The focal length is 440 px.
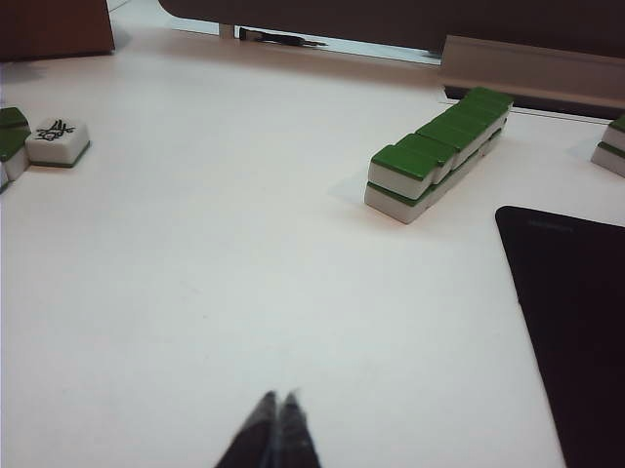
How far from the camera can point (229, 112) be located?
0.47 meters

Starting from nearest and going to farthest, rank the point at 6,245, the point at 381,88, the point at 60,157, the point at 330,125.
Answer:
the point at 6,245
the point at 60,157
the point at 330,125
the point at 381,88

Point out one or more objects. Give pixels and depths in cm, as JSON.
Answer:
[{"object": "black mat", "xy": [576, 323], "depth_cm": 28.1}]

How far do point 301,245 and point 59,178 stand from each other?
0.20 metres

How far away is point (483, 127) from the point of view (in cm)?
40.7

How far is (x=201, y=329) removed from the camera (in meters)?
0.25

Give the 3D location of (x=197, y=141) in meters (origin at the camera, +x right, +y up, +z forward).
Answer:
(-0.116, 0.088, 0.417)

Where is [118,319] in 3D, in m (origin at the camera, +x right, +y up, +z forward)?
(-0.113, -0.047, 0.249)

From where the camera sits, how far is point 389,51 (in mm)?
717

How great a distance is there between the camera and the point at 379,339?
10.13 inches

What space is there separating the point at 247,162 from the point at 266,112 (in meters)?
0.11

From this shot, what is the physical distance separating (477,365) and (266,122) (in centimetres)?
32.5

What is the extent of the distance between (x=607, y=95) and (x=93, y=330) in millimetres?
723

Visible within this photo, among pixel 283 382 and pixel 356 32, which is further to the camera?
pixel 356 32

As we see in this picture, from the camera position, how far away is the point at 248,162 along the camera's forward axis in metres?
0.40

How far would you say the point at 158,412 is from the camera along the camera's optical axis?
209 millimetres

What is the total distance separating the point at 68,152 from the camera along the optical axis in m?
0.35

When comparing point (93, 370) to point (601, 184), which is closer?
point (93, 370)
